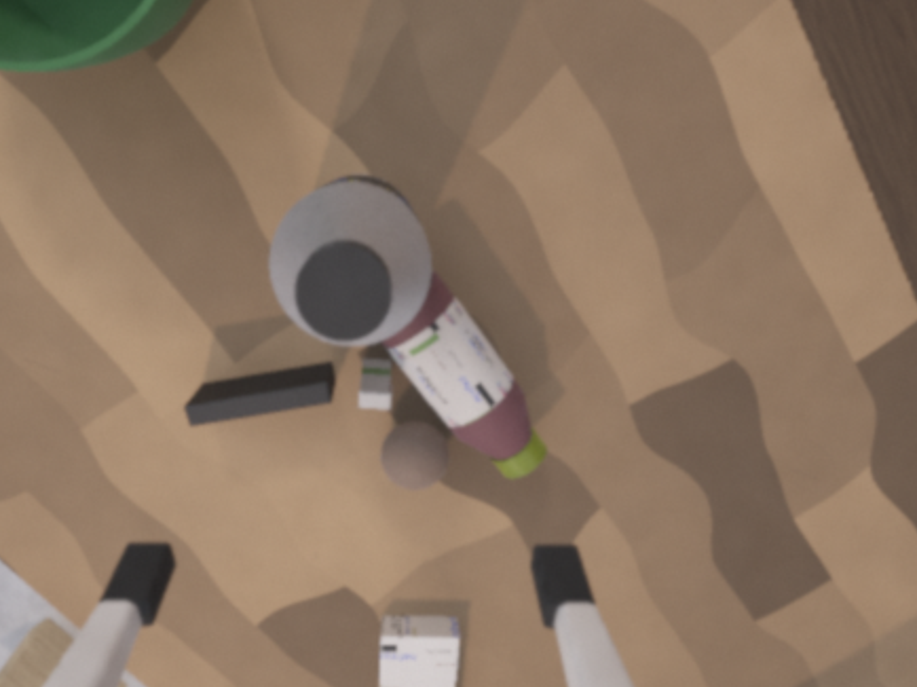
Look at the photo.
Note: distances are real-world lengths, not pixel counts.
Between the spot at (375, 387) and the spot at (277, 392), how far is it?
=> 2 inches
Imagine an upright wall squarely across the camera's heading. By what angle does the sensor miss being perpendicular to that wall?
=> 18°
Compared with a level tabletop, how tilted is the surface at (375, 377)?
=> 90°
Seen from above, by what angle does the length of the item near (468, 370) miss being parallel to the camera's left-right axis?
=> 55°
